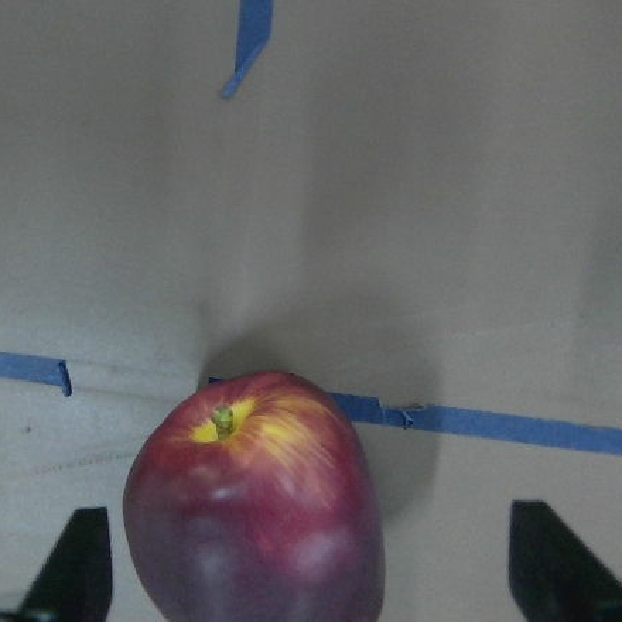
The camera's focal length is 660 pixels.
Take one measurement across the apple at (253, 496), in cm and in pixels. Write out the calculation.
Real size ≈ 7.3 cm
Opposite edges: (125, 496), (375, 496)
Size in the image = 375 − 125 = 250 px
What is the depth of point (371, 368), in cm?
21.8
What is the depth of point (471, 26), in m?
0.19
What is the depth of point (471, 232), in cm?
20.2
